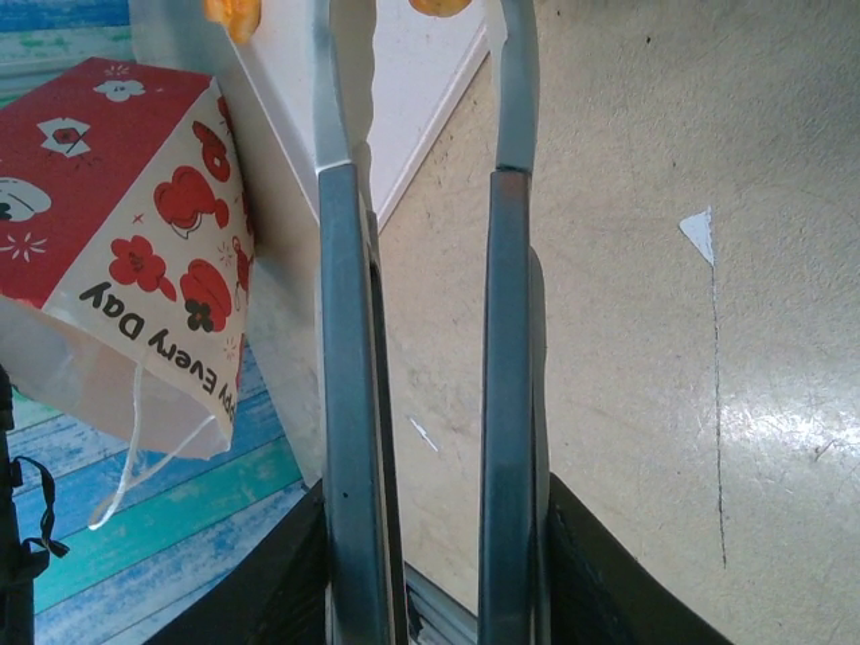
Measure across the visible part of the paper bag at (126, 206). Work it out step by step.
Real size ≈ 31.5 cm
Endpoints: (126, 63), (126, 437)
Size in pixels = 437 - 63 = 374 px
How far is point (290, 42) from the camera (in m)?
0.30
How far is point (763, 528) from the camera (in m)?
0.15
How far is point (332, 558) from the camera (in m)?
0.07
